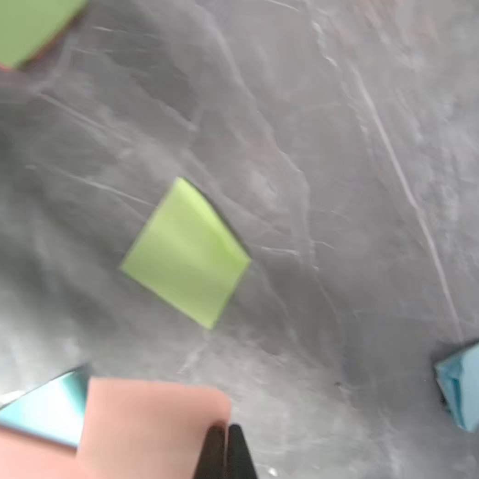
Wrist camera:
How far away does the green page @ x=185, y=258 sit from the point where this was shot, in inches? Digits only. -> 8.6
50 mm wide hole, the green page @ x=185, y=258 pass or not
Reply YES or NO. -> NO
